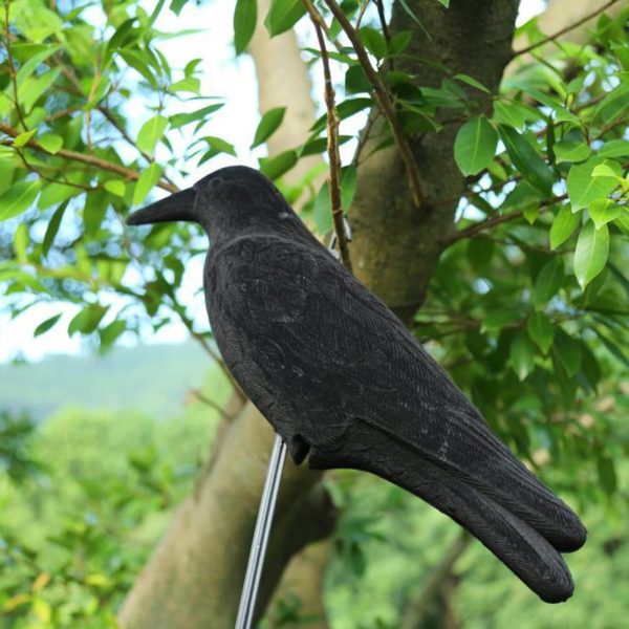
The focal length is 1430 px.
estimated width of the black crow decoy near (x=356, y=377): 4 inches
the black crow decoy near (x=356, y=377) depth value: 34 inches
